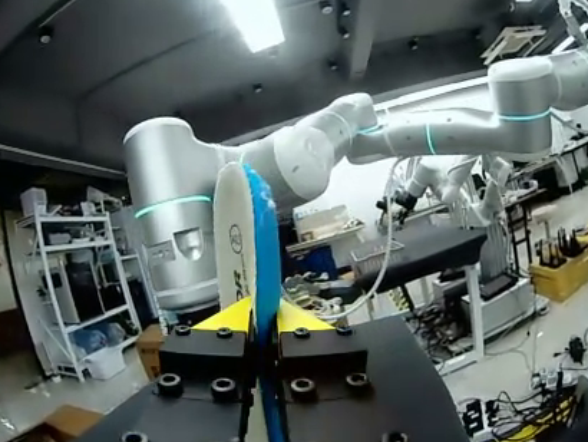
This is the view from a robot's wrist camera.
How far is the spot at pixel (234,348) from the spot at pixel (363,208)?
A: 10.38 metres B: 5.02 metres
B
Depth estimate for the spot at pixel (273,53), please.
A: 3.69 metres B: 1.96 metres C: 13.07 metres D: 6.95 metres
A
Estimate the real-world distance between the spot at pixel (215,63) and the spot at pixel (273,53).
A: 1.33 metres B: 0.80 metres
B
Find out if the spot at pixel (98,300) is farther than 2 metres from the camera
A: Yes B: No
A
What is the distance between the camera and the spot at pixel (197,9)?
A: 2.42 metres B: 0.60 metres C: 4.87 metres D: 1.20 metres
A
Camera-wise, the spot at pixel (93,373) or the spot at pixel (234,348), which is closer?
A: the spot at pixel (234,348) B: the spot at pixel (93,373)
A
